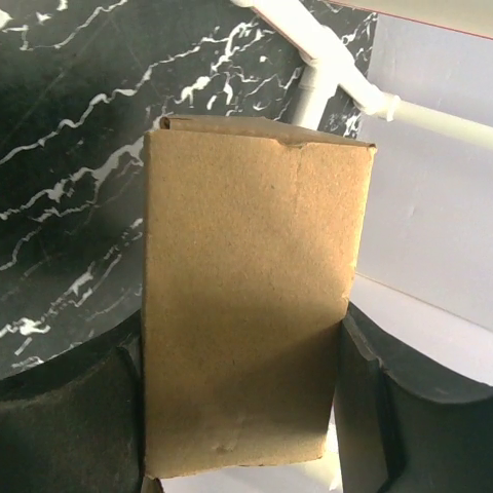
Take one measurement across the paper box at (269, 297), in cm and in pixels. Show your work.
Physical size ≈ 4.9 cm
Edges: (143, 296), (347, 299)
Apparent size = √((347 - 143)² + (299 - 296)²) = 204 px
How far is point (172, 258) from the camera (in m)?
0.099
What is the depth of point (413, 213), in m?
0.675
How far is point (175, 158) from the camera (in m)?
0.092
